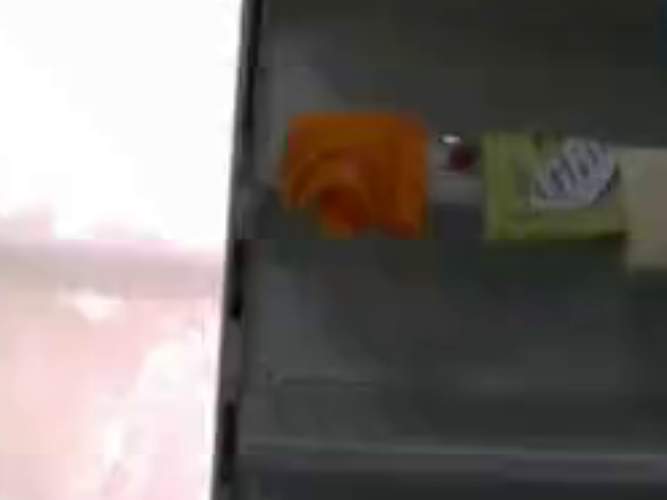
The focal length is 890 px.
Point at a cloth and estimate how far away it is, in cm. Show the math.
Pixel: (356, 162)
Opposite edges: (283, 174), (426, 174)
Size in pixels = 426 - 283 = 143 px
Physical size ≈ 18.0 cm
Distance from the camera = focal length · physical size / size in pixels = 890 · 18.0 / 143 = 112.0 cm
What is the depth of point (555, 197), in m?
1.158
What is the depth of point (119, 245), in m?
1.654
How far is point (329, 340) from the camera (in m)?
1.527
